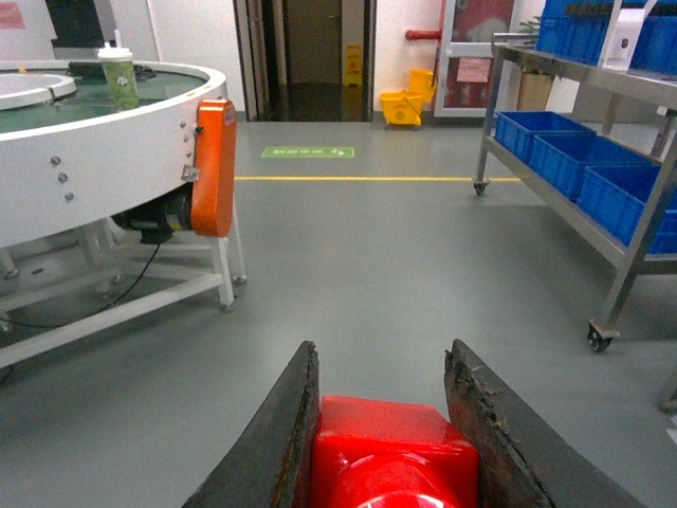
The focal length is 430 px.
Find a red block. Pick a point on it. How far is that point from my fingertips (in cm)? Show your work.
Where the fingertips would meet: pixel (382, 360), depth ≈ 10.1 cm
Red block: pixel (392, 459), depth ≈ 7.4 cm
Forward = object depth - fingertip depth = 7.4 - 10.1 = -2.7 cm
Right of the fingertips ≈ -0.1 cm
Down from the fingertips ≈ 1.1 cm
Distance = √(forward² + right² + down²) = √((-2.7)² + (-0.1)² + 1.1²) = 2.9 cm
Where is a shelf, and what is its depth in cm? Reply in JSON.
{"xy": [577, 221], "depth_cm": 164.7}
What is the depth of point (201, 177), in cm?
134.0
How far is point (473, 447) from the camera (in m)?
0.080
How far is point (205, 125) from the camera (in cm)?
133.0
